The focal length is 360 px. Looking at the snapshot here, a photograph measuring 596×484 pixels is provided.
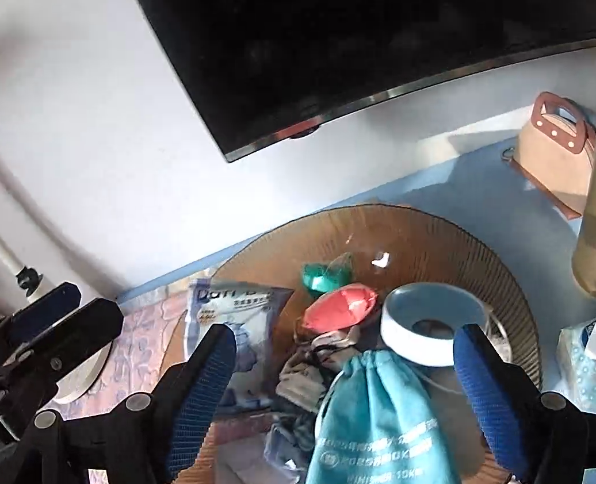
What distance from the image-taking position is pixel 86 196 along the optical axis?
0.378 meters

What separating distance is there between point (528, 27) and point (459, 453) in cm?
29.7

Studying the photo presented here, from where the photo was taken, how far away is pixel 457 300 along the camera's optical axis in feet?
0.644

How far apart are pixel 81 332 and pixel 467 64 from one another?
0.287 m

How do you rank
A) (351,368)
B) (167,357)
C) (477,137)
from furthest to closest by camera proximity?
(477,137)
(167,357)
(351,368)

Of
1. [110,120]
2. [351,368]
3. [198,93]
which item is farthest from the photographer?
[110,120]

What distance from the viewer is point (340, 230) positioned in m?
0.292

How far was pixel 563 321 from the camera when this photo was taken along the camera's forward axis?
218mm

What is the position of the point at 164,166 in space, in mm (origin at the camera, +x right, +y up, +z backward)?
(-149, 81, -368)

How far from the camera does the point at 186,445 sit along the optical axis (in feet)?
0.226

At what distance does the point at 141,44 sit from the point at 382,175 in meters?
0.303

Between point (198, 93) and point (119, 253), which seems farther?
point (119, 253)

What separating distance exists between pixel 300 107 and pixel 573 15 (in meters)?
0.242

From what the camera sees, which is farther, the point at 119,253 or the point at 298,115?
the point at 119,253

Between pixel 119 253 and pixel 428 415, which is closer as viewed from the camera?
pixel 428 415

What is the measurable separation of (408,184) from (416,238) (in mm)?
164

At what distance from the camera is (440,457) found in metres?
0.134

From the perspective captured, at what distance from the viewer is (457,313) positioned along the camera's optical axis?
19.0cm

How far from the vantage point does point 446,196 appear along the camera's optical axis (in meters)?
0.361

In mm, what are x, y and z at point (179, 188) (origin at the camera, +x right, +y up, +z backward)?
(-137, 60, -389)

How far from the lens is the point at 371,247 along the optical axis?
0.279 metres

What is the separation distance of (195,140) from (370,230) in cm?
20.6

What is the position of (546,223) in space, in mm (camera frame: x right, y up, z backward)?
(238, 18, -282)
